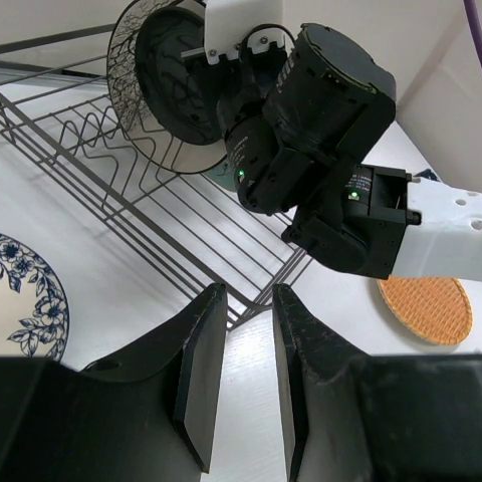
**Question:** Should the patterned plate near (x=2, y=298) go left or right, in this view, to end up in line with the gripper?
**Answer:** Right

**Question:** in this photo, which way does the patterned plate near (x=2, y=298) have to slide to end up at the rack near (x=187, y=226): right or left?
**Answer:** Right

